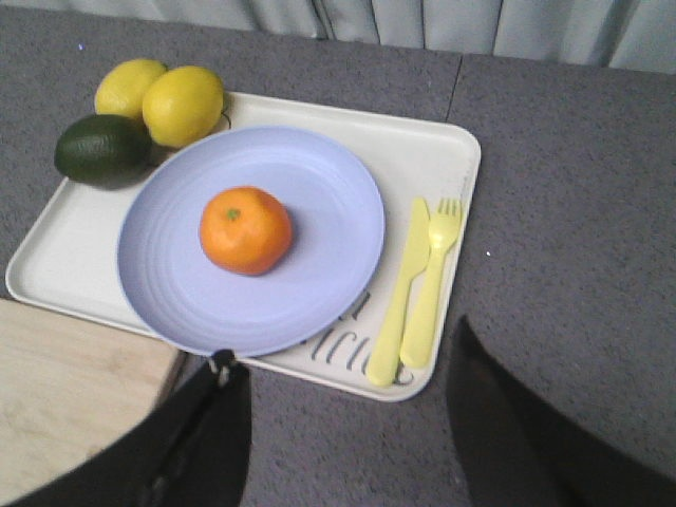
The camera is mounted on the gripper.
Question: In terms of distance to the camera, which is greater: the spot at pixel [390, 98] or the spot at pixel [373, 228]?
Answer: The spot at pixel [390, 98], by depth.

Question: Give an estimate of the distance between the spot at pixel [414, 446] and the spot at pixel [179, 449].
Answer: roughly 12.7 inches

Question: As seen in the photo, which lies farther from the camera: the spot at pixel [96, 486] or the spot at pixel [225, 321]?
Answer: The spot at pixel [225, 321] is the farther one.

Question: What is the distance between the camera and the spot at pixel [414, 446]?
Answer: About 14.4 inches from the camera.

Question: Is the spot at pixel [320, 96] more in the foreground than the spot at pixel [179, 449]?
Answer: no

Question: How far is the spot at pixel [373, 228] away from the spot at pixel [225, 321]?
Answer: Just about 5.8 inches.

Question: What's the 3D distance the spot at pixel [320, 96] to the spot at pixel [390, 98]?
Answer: 2.8 inches or so.

